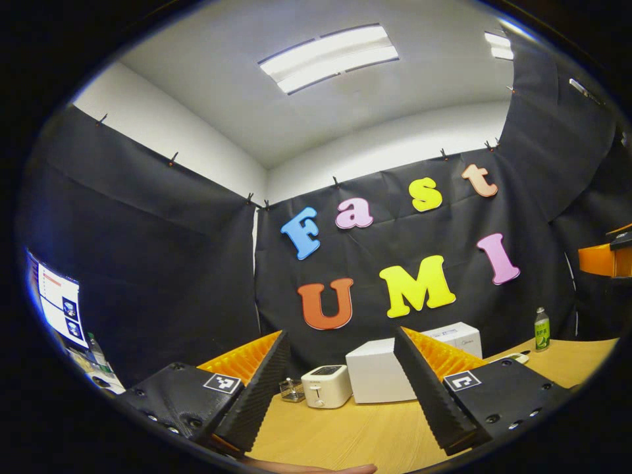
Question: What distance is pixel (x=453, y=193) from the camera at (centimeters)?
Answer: Estimated at 104.2 cm.

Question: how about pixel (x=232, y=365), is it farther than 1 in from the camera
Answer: Yes.

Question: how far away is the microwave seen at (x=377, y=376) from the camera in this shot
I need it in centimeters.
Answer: About 47.3 cm.

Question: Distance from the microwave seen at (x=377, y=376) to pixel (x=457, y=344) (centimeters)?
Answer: Roughly 25.7 cm in a straight line.

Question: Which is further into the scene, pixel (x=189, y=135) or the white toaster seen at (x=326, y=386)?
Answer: That would be pixel (x=189, y=135).

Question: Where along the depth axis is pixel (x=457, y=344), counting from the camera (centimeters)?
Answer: 40.8 cm, roughly.

